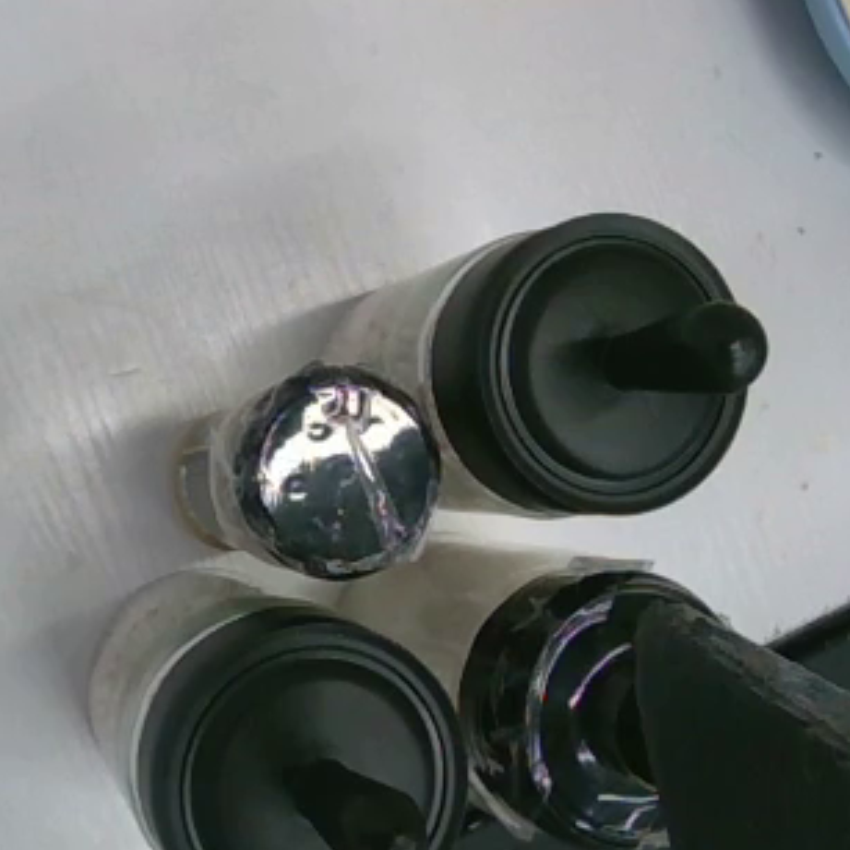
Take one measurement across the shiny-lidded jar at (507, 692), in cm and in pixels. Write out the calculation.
Physical span ≈ 5.9 cm
Edges: (491, 813), (526, 549)
Apparent span = √((526 − 491)² + (813 − 549)²) = 266 px
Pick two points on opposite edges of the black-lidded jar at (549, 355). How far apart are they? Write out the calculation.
Physical span ≈ 5.8 cm
Edges: (502, 242), (615, 513)
Apparent span = √((615 − 502)² + (513 − 242)²) = 294 px
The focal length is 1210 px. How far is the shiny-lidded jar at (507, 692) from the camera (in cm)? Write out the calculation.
Distance from the camera = focal length × physical span ÷ apparent span = 1210 × 5.9 ÷ 266 = 26.8 cm
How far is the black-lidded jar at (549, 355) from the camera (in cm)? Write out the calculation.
Distance from the camera = focal length × physical span ÷ apparent span = 1210 × 5.8 ÷ 294 = 23.9 cm
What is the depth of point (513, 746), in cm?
23.5
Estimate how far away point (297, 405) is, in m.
0.226
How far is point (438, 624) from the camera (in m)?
0.262
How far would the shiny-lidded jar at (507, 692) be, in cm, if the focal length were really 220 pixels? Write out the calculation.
Distance from the camera = focal length × physical span ÷ apparent span = 220 × 5.9 ÷ 266 = 4.9 cm
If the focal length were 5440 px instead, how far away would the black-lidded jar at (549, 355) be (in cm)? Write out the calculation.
Distance from the camera = focal length × physical span ÷ apparent span = 5440 × 5.8 ÷ 294 = 107.3 cm
